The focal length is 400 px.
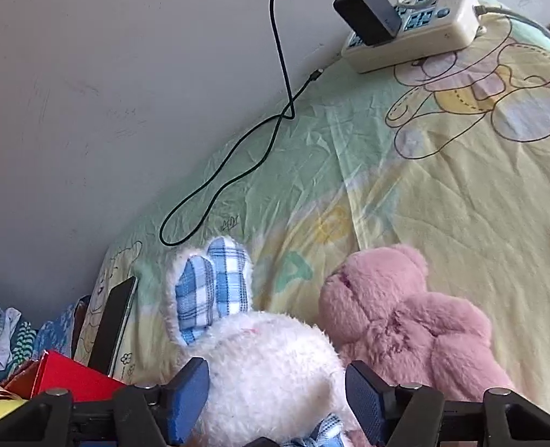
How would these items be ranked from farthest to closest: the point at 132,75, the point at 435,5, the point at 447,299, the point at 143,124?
the point at 143,124 > the point at 132,75 > the point at 435,5 > the point at 447,299

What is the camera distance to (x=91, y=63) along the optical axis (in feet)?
1.714

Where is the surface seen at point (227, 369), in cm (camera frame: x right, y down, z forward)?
(-1.7, 5.1, 13.5)

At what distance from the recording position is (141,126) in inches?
23.79

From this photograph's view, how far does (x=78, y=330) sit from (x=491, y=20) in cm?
84.1

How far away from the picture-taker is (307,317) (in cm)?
29.8

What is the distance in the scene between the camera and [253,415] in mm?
129

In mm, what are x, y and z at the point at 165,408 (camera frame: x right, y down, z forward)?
(-28, 46, 92)

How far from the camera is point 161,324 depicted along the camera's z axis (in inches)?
17.60

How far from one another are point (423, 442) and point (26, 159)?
76.0 cm

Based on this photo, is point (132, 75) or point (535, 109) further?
point (132, 75)

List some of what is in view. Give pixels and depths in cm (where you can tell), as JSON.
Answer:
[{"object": "pink plush bear", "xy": [407, 328], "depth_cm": 19.1}, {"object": "dark phone", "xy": [114, 328], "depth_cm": 51.3}, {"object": "blue plaid bow", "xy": [309, 445]}]

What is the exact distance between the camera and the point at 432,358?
0.175 meters

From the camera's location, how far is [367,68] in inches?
17.57

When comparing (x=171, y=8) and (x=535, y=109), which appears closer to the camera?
(x=535, y=109)

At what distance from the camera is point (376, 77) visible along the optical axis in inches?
16.97

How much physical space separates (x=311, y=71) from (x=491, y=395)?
1.754ft

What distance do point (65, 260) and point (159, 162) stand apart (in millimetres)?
367
